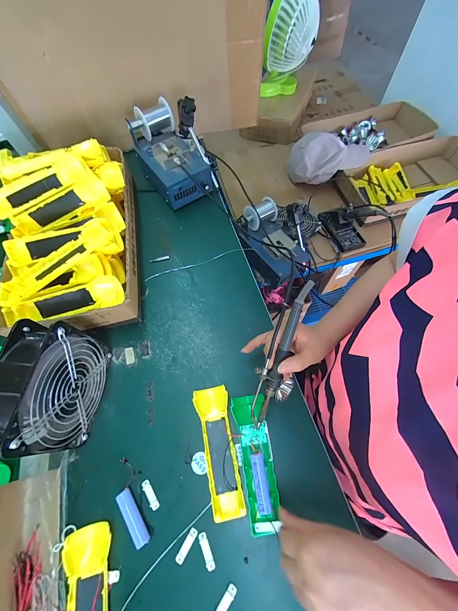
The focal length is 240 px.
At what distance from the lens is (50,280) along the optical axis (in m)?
0.384

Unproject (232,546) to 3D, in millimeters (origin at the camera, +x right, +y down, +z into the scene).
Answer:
(5, 314, 310)

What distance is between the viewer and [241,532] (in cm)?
31.4

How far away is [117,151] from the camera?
1.842 ft

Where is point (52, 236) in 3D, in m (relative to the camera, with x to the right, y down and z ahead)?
(-0.304, -0.119, 0.409)

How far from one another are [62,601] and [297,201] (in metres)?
1.004

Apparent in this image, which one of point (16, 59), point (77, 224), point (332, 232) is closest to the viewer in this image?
point (77, 224)

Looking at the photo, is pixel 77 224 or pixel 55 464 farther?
pixel 77 224

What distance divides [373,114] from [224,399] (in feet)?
4.178

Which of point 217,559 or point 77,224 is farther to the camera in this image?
point 77,224

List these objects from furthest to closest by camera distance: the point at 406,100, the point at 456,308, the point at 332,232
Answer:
the point at 406,100 → the point at 332,232 → the point at 456,308

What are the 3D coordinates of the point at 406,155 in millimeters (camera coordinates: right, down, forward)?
(650, -548, 867)

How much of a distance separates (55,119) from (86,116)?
74mm

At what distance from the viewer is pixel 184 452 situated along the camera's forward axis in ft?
1.168

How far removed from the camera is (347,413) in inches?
10.59

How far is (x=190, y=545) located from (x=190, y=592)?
0.139 feet

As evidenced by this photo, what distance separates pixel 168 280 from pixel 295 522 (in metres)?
0.419

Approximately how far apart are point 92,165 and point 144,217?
0.460 ft

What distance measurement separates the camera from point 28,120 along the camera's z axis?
0.581m

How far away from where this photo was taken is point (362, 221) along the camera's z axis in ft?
2.465

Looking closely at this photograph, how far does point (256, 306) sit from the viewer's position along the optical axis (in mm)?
454

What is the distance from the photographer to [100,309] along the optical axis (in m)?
0.375
